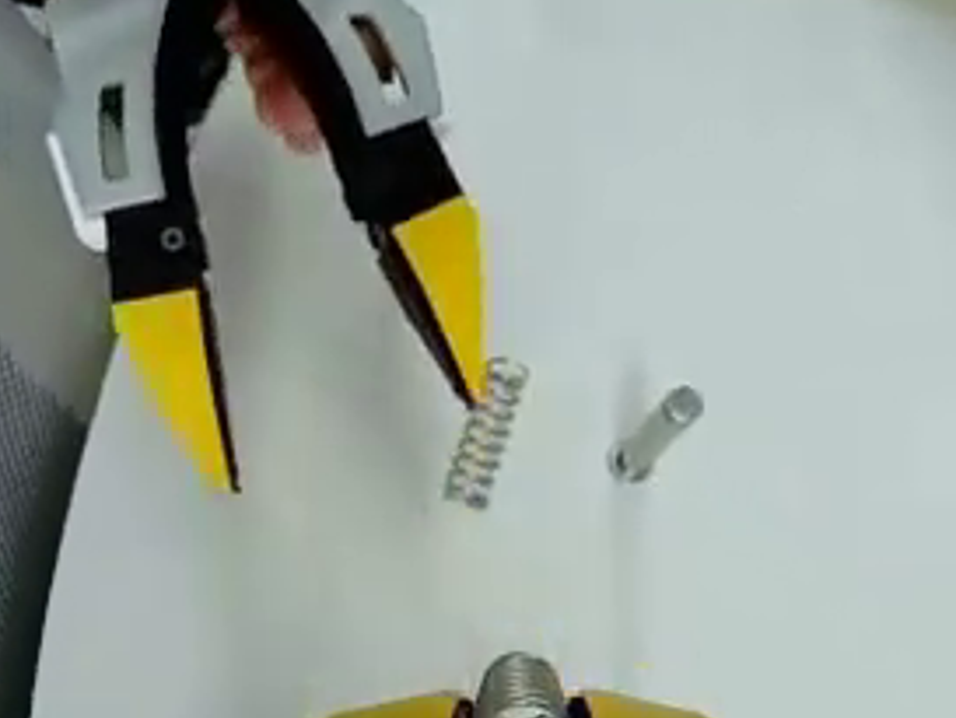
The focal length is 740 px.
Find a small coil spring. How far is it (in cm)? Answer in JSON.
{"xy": [478, 457], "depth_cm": 25.6}
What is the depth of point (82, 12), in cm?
14.4
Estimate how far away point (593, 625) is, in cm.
23.8
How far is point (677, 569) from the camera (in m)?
0.249
